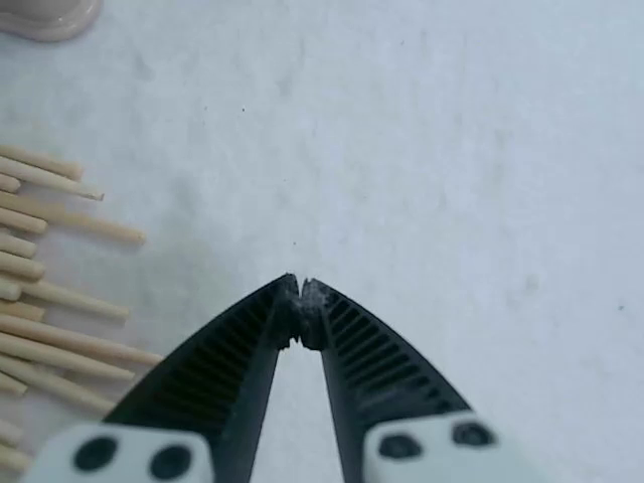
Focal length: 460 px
### Pick the nearer of the spot at (313, 467) and the spot at (433, 137).
spot at (313, 467)

### Distance of the spot at (65, 70) from the lens? (Unit: inches)
6.6

### Let me know the depth of the spot at (60, 173). (Unit: inches)
6.1

### Can you tell how far the spot at (324, 450) is from the camera? (Unit: inches)
6.0

### Quick one: depth of the spot at (475, 221)? (Unit: inches)
7.5

